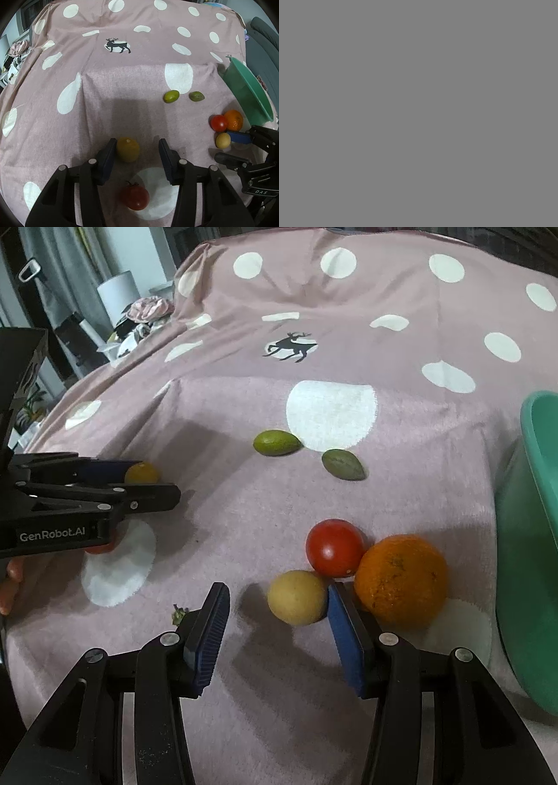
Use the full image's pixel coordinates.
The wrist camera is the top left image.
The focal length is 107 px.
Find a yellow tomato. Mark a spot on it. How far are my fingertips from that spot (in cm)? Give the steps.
Where the fingertips would meet: pixel (139, 142), depth ≈ 13.1 cm
Yellow tomato: pixel (127, 149), depth ≈ 10.2 cm
Ahead = object depth − fingertip depth = 10.2 − 13.1 = -2.9 cm
Right of the fingertips ≈ -1.2 cm
Down from the fingertips ≈ 0.1 cm
Total distance = √(ahead² + right² + down²) = √((-2.9)² + (-1.2)² + 0.1²) = 3.1 cm
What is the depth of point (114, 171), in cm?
10.5
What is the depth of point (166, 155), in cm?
8.8
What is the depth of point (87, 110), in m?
0.117
